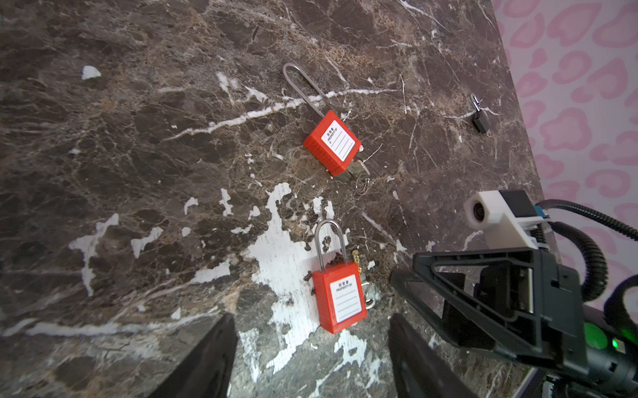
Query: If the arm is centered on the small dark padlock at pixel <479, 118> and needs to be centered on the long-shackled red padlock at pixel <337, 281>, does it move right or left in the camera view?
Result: Left
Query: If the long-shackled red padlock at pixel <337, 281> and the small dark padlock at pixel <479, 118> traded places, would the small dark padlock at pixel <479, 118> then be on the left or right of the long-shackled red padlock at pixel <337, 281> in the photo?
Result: Left
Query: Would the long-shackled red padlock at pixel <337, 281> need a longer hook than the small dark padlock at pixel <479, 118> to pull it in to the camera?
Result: No
